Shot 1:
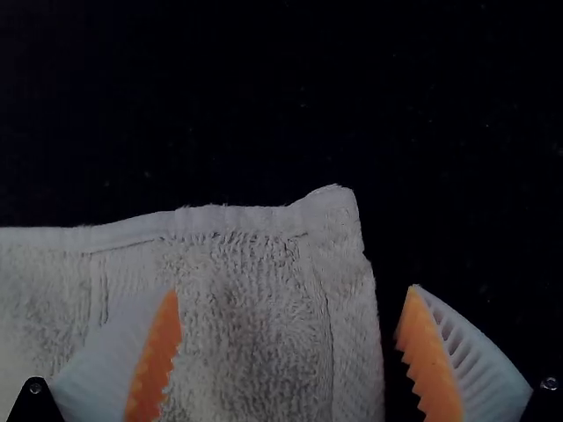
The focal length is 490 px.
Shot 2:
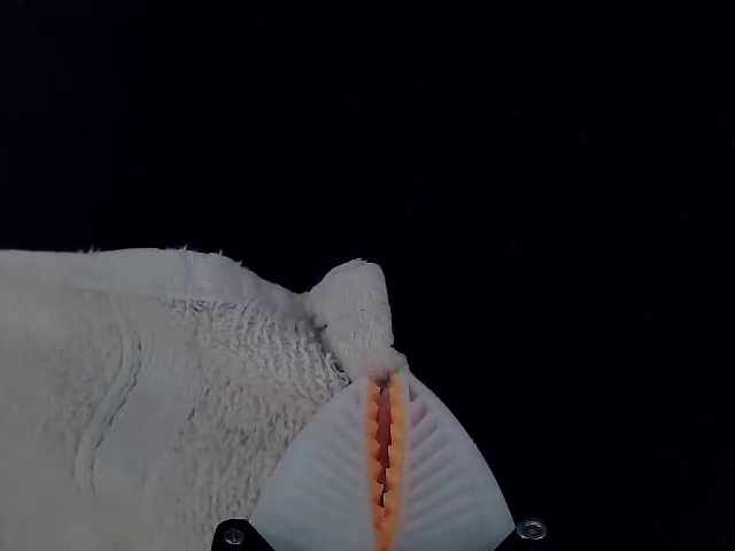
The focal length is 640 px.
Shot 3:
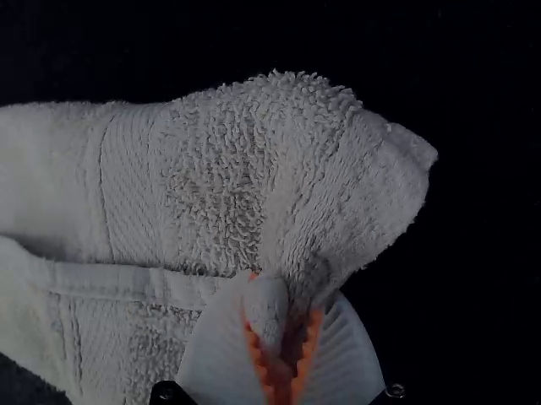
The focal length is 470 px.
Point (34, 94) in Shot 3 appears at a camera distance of 18.9 centimetres.
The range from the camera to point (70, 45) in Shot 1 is 19.1 centimetres.
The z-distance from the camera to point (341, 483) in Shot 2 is 10.2 centimetres.
